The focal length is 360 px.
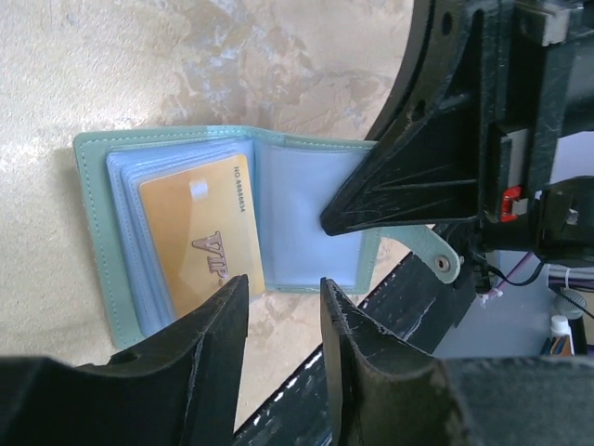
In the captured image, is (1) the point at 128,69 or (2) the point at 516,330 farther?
(2) the point at 516,330

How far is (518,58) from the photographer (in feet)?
0.422

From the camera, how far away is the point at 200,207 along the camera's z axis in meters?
0.171

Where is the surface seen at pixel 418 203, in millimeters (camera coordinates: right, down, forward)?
(58, -12, 184)

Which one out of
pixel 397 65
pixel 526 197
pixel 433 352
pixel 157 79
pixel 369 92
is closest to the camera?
pixel 526 197

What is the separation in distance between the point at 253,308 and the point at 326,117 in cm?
14.9

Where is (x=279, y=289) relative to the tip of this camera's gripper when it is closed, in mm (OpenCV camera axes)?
(-6, 15, 77)

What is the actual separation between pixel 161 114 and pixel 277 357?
168 mm

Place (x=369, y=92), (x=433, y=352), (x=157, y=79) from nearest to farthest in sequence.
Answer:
1. (x=157, y=79)
2. (x=369, y=92)
3. (x=433, y=352)

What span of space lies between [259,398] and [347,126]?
0.209 meters

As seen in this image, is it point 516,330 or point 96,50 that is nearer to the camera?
point 96,50

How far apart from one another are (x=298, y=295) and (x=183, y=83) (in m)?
0.154

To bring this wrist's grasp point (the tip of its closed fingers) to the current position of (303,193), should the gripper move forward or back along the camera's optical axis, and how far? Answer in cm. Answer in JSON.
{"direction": "forward", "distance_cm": 4.3}

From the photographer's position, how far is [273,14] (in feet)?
0.773

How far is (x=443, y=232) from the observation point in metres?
0.395

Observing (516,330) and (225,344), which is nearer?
(225,344)

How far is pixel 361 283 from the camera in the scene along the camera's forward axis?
0.732ft

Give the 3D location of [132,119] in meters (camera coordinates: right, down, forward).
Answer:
(-0.085, -0.053, 0.178)

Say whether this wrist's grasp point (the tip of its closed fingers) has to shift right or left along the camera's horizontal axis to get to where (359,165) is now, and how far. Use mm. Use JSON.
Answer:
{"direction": "right", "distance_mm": 36}

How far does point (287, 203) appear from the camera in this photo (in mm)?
194

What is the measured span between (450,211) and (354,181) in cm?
5.1

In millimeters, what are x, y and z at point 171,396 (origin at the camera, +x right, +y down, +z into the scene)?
(-20, 26, 55)

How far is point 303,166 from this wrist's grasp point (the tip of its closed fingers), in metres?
0.065

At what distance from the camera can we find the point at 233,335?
0.106 meters

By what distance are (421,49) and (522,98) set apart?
4.5cm

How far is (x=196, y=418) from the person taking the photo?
0.069 m

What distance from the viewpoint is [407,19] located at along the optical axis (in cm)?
34.5
